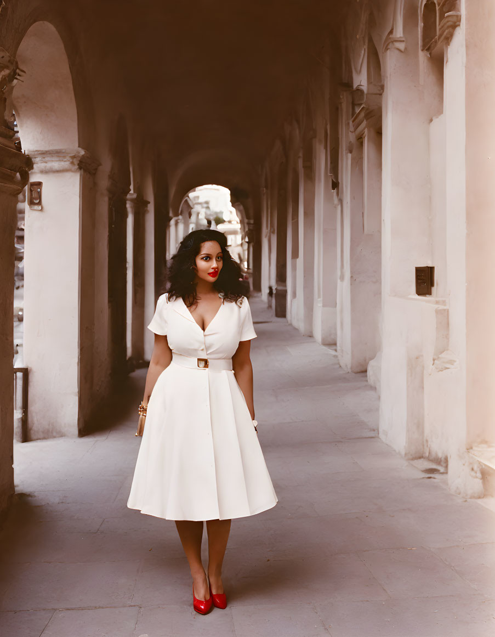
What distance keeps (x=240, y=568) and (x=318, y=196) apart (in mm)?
10040

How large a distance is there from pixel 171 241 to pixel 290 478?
2031cm

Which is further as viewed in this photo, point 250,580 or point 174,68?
point 174,68

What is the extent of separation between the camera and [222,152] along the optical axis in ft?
69.7

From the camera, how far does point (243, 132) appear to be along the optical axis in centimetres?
1805

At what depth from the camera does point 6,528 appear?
13.4ft

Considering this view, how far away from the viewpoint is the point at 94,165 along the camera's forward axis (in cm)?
698

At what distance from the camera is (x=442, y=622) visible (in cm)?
274

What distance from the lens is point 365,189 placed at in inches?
316

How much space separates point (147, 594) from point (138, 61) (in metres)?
8.67

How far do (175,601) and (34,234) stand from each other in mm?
4753

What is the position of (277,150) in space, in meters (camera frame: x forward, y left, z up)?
(18.66, -0.90, 5.11)

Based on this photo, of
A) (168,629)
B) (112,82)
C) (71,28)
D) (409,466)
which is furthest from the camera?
(112,82)

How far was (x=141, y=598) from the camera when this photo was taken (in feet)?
9.97

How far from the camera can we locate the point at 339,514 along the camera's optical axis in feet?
13.5

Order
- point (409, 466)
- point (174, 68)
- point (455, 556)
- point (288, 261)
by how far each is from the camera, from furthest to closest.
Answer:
point (288, 261) → point (174, 68) → point (409, 466) → point (455, 556)

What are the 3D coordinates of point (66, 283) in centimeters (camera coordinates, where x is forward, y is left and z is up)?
(663, 196, 38)

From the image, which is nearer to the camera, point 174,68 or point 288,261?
point 174,68

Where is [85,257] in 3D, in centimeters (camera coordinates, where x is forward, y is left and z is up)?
(689, 182, 68)

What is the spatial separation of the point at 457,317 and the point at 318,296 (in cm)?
821

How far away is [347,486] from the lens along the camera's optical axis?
15.5 feet

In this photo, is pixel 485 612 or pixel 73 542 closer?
pixel 485 612

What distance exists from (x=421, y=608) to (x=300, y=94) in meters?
12.7
